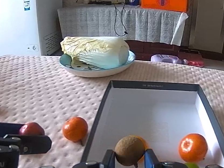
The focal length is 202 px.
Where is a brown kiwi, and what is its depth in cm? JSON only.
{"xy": [129, 149], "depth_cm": 14.3}
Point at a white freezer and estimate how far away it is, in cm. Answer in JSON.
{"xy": [17, 14], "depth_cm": 159.6}
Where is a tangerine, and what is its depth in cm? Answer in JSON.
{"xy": [193, 148], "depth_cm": 24.1}
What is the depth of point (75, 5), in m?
1.936
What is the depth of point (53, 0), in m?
1.804
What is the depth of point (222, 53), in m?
2.045
